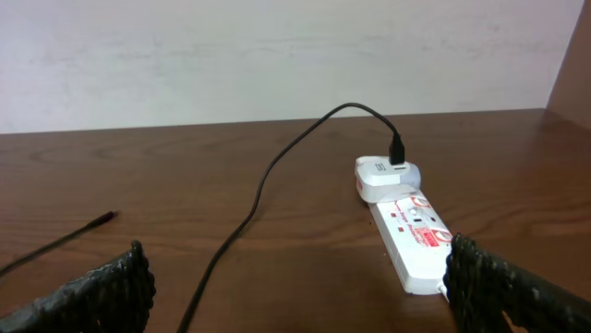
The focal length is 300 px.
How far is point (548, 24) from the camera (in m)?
0.543
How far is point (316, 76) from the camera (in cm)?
57.8
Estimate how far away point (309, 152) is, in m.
0.498
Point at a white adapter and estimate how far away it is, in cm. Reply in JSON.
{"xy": [416, 234], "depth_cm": 29.7}
